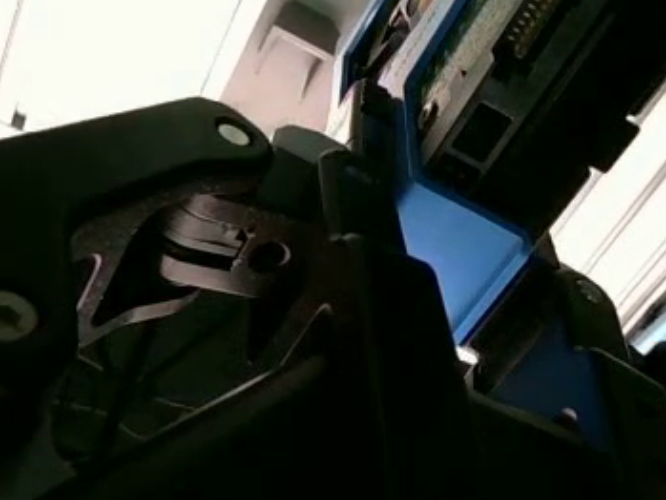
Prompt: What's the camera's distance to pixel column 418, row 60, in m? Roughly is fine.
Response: 0.16

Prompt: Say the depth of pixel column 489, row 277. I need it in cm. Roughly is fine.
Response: 13

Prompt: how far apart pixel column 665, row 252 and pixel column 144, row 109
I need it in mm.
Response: 507

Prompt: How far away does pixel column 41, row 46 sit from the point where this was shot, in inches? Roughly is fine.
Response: 19

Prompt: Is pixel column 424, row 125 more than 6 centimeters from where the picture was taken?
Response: yes

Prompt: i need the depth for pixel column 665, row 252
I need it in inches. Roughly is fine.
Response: 21

